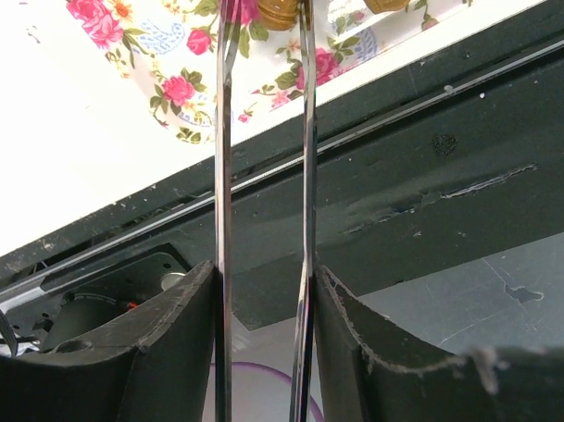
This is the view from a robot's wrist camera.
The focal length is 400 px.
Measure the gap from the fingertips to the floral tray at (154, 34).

The gap is 5.9 in.

